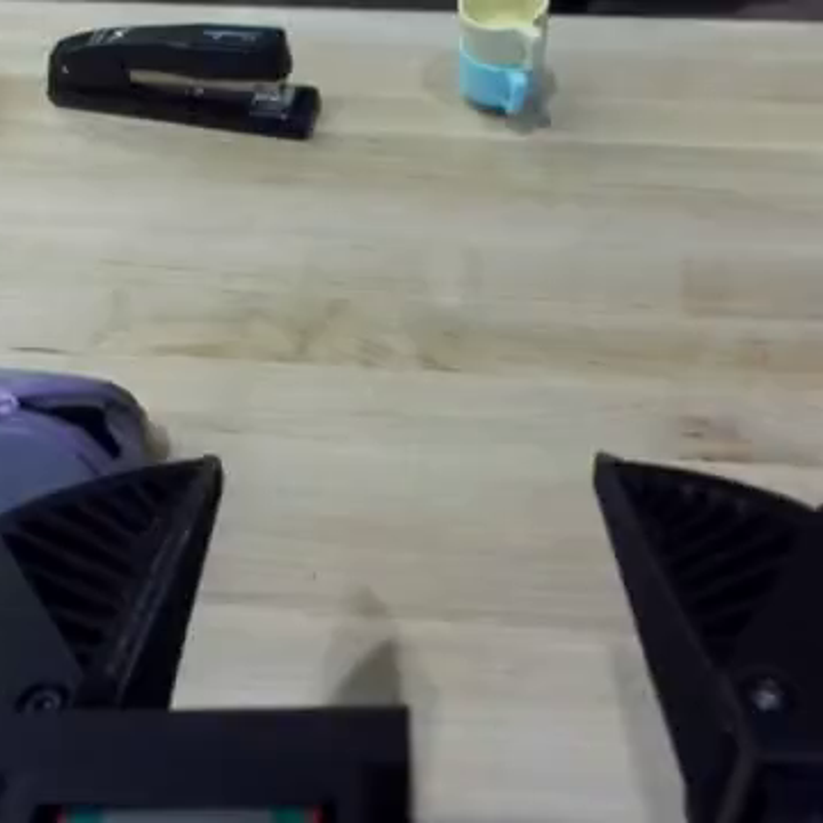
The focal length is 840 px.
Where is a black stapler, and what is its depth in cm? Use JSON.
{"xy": [195, 76], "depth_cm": 53.2}
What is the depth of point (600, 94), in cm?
57.0
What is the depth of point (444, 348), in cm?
46.8
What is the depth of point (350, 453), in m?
0.437
